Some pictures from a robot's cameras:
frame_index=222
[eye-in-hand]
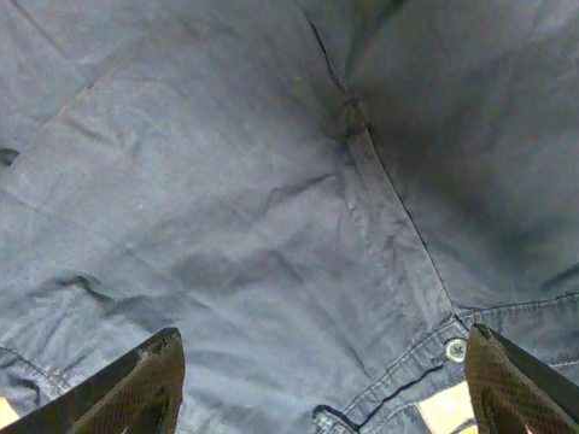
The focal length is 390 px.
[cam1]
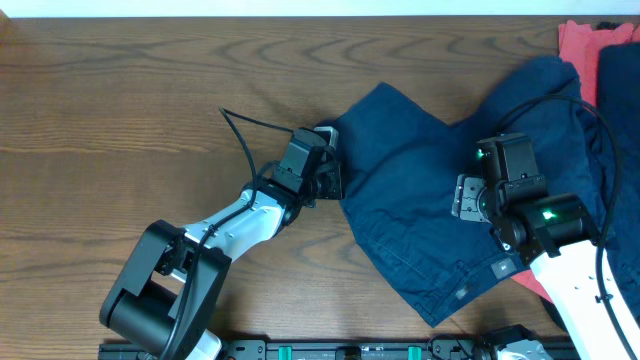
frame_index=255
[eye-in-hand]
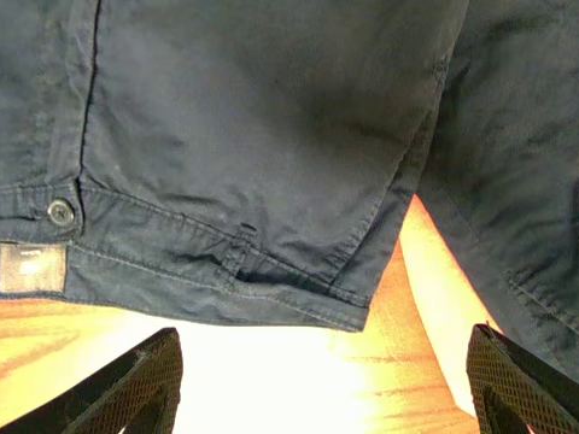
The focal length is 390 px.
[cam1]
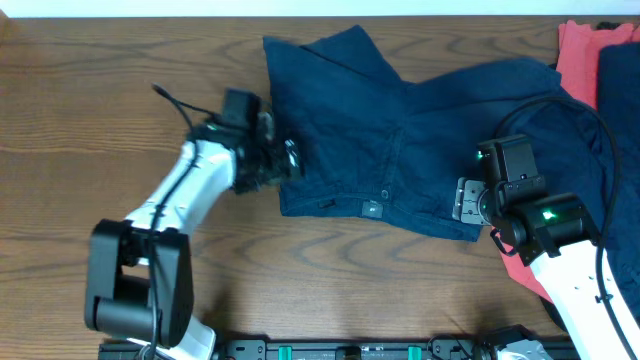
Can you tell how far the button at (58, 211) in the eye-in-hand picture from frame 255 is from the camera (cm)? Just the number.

25.6

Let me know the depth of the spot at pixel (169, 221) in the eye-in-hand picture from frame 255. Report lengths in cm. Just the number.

25.6

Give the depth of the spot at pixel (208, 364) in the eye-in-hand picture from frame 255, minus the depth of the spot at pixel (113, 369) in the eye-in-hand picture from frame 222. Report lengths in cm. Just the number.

19.1

